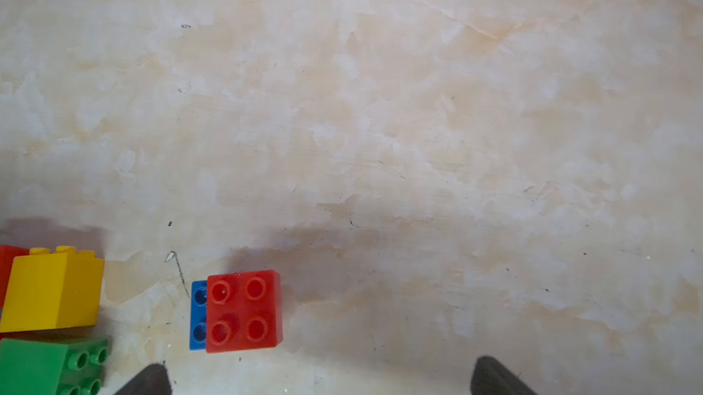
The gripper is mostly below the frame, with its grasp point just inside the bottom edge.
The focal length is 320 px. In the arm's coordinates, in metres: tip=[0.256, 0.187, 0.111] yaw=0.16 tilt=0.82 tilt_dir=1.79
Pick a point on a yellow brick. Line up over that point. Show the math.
Yellow brick: at (50, 289)
Where the gripper would land: (333, 352)
Gap right in the image ≈ -0.156 m
Gap up in the image ≈ 0.031 m
Image right, in the arm's axes = (cos(yaw), sin(yaw)) = (cos(0.16), sin(0.16)) = (0.987, 0.159)
Image up, in the arm's axes = (-sin(yaw), cos(yaw)) = (-0.159, 0.987)
Move = gap right · image right + gap up · image up = -0.156 · (0.987, 0.159) + 0.031 · (-0.159, 0.987) = (-0.159, 0.006) m
New position = tip + move = (0.256, 0.187) + (-0.159, 0.006) = (0.097, 0.193) m
Distance to move = √((-0.159)² + 0.006²) = 0.159 m
Lined up to begin with (within 0.02 m)? 0.159 ≥ 0.02, so no
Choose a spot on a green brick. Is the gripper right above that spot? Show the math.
Green brick: at (42, 378)
Where the gripper would land: (333, 352)
Gap right in the image ≈ -0.149 m
Gap up in the image ≈ -0.010 m
Image right, in the arm's axes = (cos(yaw), sin(yaw)) = (cos(0.16), sin(0.16)) = (0.987, 0.159)
Image up, in the arm's axes = (-sin(yaw), cos(yaw)) = (-0.159, 0.987)
Move = gap right · image right + gap up · image up = -0.149 · (0.987, 0.159) + (-0.010) · (-0.159, 0.987) = (-0.145, -0.034) m
New position = tip + move = (0.256, 0.187) + (-0.145, -0.034) = (0.111, 0.153) m
Distance to move = √((-0.145)² + (-0.034)²) = 0.149 m
Lined up (within 0.02 m)? 0.149 ≥ 0.02, so no
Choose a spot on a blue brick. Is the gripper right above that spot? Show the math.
Blue brick: at (198, 315)
Where the gripper would land: (333, 352)
Gap right in the image ≈ -0.068 m
Gap up in the image ≈ 0.018 m
Image right, in the arm's axes = (cos(yaw), sin(yaw)) = (cos(0.16), sin(0.16)) = (0.987, 0.159)
Image up, in the arm's axes = (-sin(yaw), cos(yaw)) = (-0.159, 0.987)
Move = gap right · image right + gap up · image up = -0.068 · (0.987, 0.159) + 0.018 · (-0.159, 0.987) = (-0.070, 0.007) m
New position = tip + move = (0.256, 0.187) + (-0.070, 0.007) = (0.186, 0.194) m
Distance to move = √((-0.070)² + 0.007²) = 0.070 m
Lined up (within 0.02 m)? 0.070 ≥ 0.02, so no
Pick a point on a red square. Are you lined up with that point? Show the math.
Red square: at (242, 310)
Where the gripper would land: (333, 352)
Gap right in the image ≈ -0.039 m
Gap up in the image ≈ 0.021 m
Image right, in the arm's axes = (cos(yaw), sin(yaw)) = (cos(0.16), sin(0.16)) = (0.987, 0.159)
Image up, in the arm's axes = (-sin(yaw), cos(yaw)) = (-0.159, 0.987)
Move = gap right · image right + gap up · image up = -0.039 · (0.987, 0.159) + 0.021 · (-0.159, 0.987) = (-0.042, 0.015) m
New position = tip + move = (0.256, 0.187) + (-0.042, 0.015) = (0.214, 0.202) m
Distance to move = √((-0.042)² + 0.015²) = 0.045 m
Lined up (within 0.02 m)? 0.045 ≥ 0.02, so no
